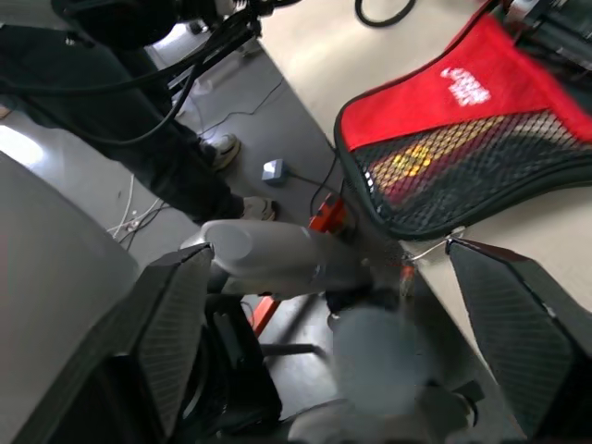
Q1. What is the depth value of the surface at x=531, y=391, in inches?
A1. 2.8

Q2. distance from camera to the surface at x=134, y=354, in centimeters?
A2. 6.0

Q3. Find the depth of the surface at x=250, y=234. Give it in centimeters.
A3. 44.4

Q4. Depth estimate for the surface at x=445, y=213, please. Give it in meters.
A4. 0.224

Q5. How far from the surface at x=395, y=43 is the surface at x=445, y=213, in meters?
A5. 0.199

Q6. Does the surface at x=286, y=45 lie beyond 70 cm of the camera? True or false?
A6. false

